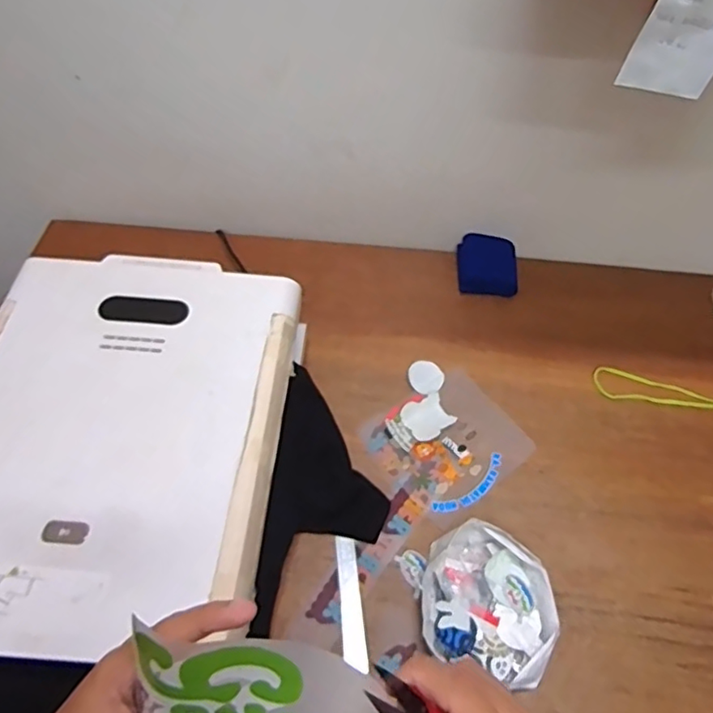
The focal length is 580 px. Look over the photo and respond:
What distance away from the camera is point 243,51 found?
0.86m

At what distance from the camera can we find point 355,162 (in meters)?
1.01

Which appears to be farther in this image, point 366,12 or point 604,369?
point 604,369

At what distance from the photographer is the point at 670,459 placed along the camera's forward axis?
91.0cm

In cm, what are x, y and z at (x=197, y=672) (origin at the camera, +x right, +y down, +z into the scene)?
(-6.9, 13.8, 26.4)

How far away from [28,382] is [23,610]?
0.27 m

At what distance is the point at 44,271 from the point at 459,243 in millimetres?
706

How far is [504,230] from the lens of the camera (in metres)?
1.09

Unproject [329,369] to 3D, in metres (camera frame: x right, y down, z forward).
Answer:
(-0.044, 0.021, 0.970)

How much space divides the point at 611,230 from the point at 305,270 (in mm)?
578

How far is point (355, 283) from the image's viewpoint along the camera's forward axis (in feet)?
3.55

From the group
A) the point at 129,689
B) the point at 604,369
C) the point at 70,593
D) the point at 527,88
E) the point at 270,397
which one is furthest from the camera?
the point at 604,369

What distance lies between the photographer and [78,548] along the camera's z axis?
25.74 inches

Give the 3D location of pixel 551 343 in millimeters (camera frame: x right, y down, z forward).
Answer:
(349, -24, 1021)

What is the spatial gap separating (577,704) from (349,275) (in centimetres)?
74.9

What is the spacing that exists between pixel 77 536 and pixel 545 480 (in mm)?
633

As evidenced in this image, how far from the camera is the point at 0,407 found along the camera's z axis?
73.5 cm

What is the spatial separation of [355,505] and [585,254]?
0.65 meters

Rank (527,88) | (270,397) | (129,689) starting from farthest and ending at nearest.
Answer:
(527,88) > (270,397) > (129,689)

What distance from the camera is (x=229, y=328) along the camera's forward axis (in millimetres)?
794

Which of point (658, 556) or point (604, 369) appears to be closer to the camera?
point (658, 556)

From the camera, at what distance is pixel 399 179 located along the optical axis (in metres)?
1.04
